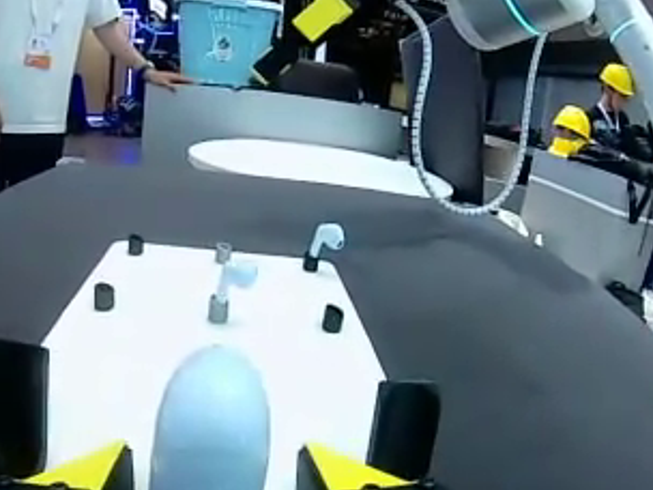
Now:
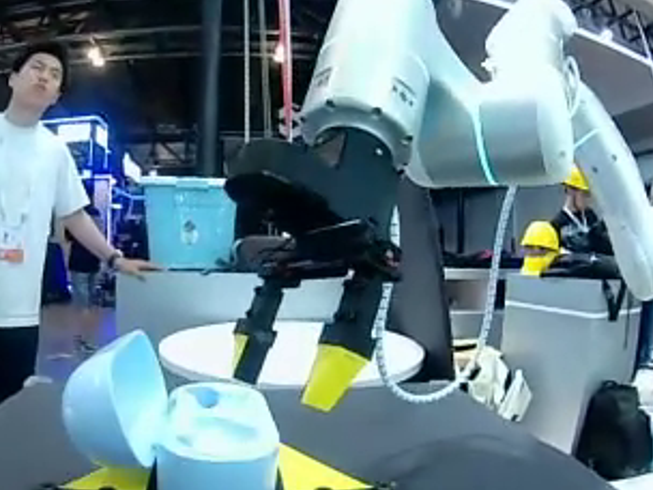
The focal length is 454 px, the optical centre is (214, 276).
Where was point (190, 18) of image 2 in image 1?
out of view
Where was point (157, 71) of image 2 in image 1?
out of view
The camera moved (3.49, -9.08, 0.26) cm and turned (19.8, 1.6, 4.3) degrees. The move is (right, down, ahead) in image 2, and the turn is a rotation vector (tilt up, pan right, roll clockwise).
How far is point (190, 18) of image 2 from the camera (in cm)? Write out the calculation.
In image 1: out of view, so can't triangulate
Estimated depth ≈ 507.7 cm
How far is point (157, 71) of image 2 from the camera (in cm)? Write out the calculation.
In image 1: out of view, so can't triangulate
Estimated depth ≈ 564.2 cm
